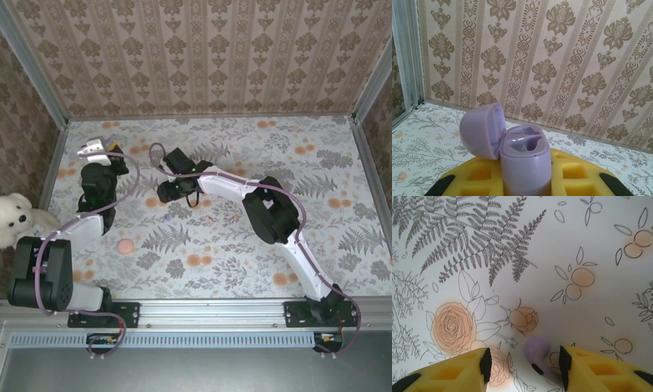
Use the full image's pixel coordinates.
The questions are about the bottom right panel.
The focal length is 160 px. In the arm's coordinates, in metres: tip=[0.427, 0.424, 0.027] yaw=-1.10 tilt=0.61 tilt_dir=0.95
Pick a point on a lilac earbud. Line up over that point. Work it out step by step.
Lilac earbud: at (535, 351)
Spot straight below the gripper: (529, 351)
Error right in the image ≈ 0.004 m
Error up in the image ≈ 0.000 m
Image right, in the arm's axes = (cos(yaw), sin(yaw)) = (cos(-1.10), sin(-1.10)) = (0.454, -0.891)
Image up, in the arm's axes = (-sin(yaw), cos(yaw)) = (0.891, 0.454)
Move = error right * image right + error up * image up = 0.004 * (0.454, -0.891) + 0.000 * (0.891, 0.454) = (0.002, -0.004) m
Goal = tip + move = (0.427, 0.424) + (0.002, -0.004) = (0.429, 0.420) m
Length of the move = sqrt(0.002^2 + (-0.004)^2) = 0.004 m
Lined up before moving (within 0.02 m)? 0.004 < 0.02, so yes
